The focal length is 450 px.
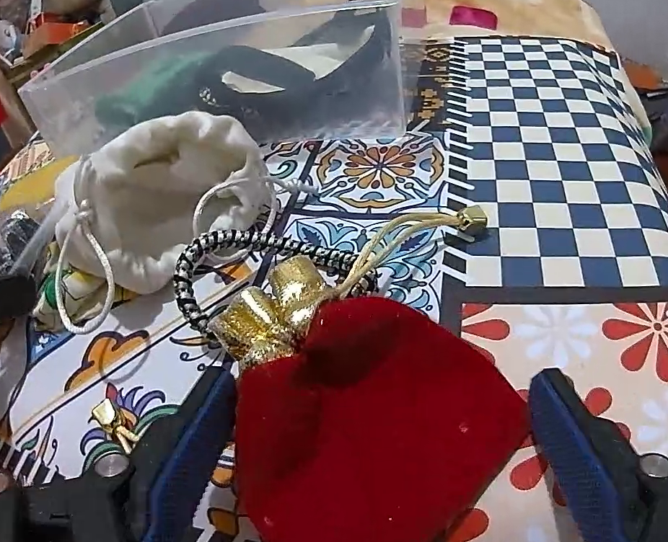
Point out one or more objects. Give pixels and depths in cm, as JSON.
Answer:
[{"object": "bin", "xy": [234, 72], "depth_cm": 20.2}, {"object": "red velvet pouch", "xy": [371, 455], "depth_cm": 10.5}, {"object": "white pouch", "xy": [162, 202], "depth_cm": 16.6}, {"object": "patterned cloth", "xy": [574, 153], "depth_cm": 18.5}]

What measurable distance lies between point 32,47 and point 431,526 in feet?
6.21

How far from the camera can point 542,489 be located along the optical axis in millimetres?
98

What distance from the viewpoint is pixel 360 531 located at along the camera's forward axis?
0.308 ft

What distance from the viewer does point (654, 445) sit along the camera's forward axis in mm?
96

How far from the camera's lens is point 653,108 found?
1.08m

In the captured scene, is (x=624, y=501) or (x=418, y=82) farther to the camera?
(x=418, y=82)

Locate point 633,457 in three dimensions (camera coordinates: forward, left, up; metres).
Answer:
(0.065, -0.056, -0.036)

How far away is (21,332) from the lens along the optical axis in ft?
0.60

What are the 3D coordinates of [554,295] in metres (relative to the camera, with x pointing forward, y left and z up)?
(0.139, -0.075, -0.009)

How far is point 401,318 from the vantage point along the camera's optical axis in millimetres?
119

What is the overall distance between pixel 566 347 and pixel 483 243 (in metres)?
0.05

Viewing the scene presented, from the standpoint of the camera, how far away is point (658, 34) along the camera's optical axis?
1.20 metres

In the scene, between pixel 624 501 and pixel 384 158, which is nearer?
pixel 624 501

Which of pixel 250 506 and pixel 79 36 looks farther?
pixel 79 36

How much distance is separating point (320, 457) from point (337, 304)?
4.0 cm

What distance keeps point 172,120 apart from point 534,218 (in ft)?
0.48

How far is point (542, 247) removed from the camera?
0.15 metres
